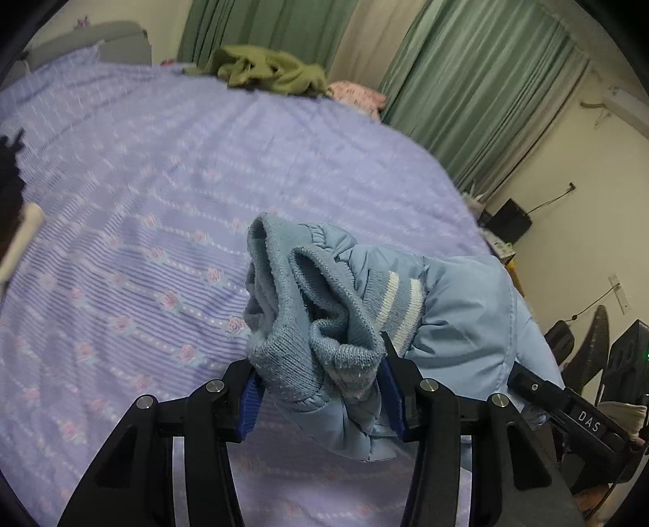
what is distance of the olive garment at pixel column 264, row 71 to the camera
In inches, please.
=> 30.0 inches.
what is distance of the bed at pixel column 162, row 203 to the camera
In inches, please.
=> 12.5 inches.
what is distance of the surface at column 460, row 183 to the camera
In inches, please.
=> 78.0 inches.
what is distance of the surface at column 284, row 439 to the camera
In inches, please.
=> 8.4 inches.
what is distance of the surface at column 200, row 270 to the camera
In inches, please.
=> 11.1 inches.
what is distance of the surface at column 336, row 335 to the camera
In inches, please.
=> 3.4 inches.
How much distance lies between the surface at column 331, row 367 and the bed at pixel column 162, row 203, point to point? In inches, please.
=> 14.6 inches.
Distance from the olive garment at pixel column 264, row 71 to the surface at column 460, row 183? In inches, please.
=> 78.0 inches.
